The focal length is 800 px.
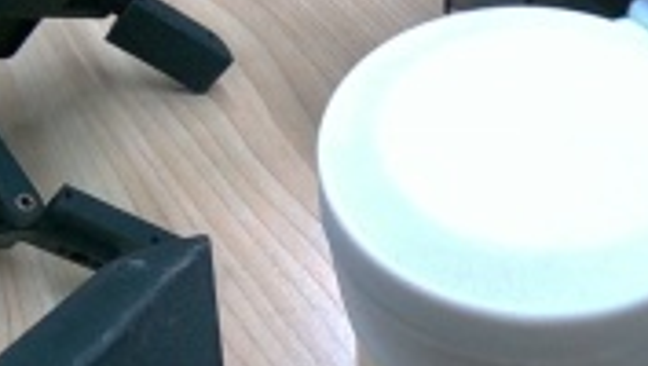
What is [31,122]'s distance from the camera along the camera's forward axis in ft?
1.113

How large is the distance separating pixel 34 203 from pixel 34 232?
0.034 ft

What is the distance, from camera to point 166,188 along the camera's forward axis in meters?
0.308

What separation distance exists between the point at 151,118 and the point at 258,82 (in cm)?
4.4

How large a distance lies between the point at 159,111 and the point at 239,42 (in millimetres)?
51

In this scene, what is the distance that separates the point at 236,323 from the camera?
266 millimetres

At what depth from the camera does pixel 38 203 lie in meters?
0.259

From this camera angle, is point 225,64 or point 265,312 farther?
point 225,64

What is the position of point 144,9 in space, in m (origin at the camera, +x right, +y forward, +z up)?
(-0.065, 0.321, 0.065)

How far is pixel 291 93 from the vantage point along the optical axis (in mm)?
337

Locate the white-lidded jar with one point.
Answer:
(529,290)

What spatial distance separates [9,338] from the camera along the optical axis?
0.274 meters

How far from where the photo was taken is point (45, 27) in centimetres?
38.2

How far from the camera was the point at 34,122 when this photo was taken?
0.339 m

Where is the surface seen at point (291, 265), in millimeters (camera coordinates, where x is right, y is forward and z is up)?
(-10, 278, -28)

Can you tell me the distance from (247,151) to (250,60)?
2.16 inches
